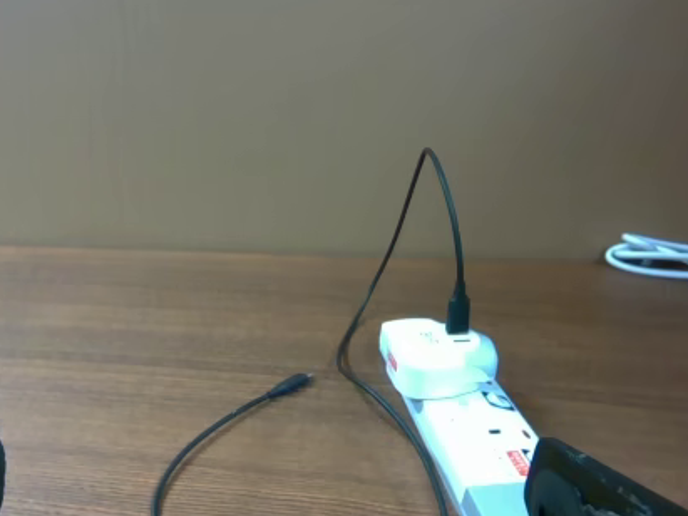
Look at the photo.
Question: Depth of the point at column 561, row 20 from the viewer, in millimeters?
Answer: I'd estimate 557 millimeters.

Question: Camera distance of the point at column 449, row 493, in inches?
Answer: It's 12.7 inches away.

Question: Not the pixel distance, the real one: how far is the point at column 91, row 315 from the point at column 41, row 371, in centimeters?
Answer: Just about 9.1 centimeters.

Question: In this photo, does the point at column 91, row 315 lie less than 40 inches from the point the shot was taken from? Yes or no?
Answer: Yes

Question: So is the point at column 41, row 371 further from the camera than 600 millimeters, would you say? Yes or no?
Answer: No

